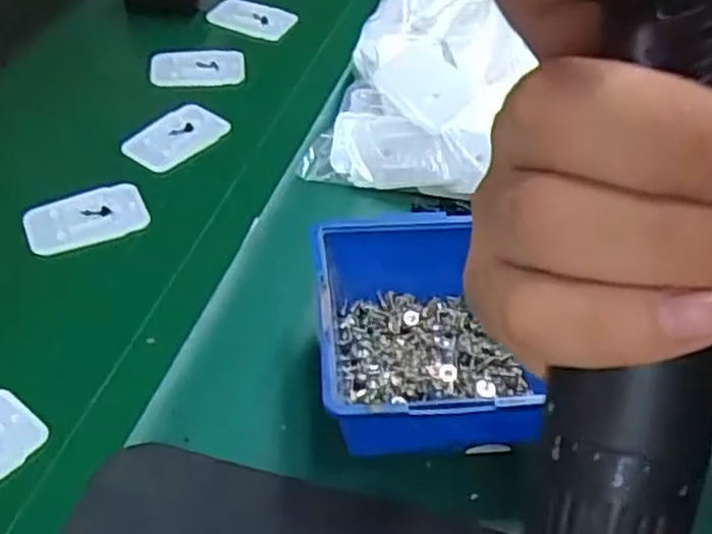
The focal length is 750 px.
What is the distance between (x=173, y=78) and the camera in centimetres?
55.8

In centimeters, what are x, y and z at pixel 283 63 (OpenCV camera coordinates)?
(-5.8, -16.3, 60.1)

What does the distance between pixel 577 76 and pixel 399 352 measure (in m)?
0.251

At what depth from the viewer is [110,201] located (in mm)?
466

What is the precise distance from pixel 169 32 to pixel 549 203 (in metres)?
0.547

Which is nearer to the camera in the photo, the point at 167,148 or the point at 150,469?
the point at 150,469

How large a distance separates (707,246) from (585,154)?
26 millimetres

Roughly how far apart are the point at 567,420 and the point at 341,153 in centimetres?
33.8

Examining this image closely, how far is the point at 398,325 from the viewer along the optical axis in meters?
0.387

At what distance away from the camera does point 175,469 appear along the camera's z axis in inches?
13.24

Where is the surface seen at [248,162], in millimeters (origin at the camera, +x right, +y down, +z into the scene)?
(-76, -73, 528)

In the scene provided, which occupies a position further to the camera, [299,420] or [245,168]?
[245,168]

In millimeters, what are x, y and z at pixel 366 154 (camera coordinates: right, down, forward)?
(6, -71, 471)

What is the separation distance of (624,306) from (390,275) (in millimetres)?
258

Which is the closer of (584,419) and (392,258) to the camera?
(584,419)

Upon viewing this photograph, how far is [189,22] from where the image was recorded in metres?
0.619

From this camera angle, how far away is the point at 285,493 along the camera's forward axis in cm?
33.6

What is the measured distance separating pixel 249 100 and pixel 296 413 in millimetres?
270

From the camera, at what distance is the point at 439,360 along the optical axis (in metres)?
0.370

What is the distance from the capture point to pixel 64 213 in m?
0.453

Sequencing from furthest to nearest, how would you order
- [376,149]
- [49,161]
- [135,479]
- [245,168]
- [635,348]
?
[49,161] > [245,168] > [376,149] > [135,479] > [635,348]

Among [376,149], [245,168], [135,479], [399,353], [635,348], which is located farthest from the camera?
[245,168]

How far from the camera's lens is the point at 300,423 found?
1.192 ft
